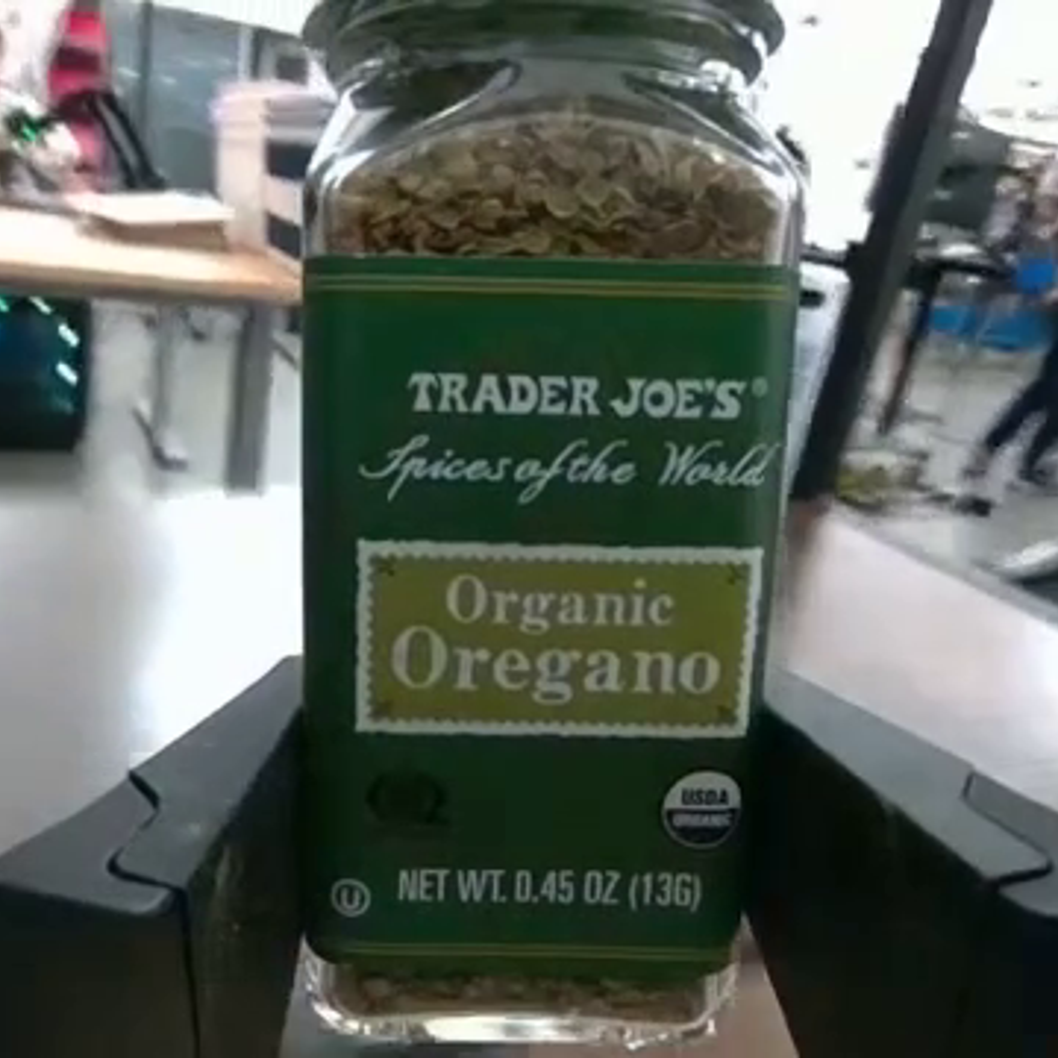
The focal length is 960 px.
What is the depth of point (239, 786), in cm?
7.5
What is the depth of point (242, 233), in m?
1.98
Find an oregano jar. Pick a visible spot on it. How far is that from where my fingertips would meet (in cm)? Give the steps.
Where the fingertips would meet: pixel (506, 703), depth ≈ 11.0 cm
Oregano jar: pixel (545, 504), depth ≈ 7.6 cm
Ahead = object depth − fingertip depth = 7.6 − 11.0 = -3.4 cm
Right of the fingertips ≈ 0.0 cm
Down from the fingertips ≈ -2.2 cm
Straight-line distance = √(ahead² + right² + down²) = √((-3.4)² + 0.0² + (-2.2)²) = 4.0 cm
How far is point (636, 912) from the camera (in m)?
0.08
